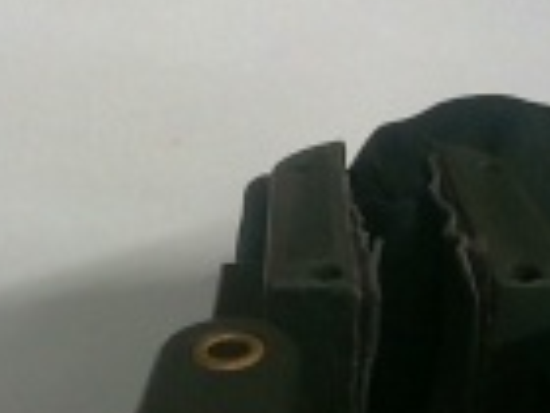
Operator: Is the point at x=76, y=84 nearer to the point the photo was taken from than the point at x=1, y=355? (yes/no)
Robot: No
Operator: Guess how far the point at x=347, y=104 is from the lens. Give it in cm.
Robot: 31.9
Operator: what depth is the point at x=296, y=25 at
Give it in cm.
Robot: 33.4
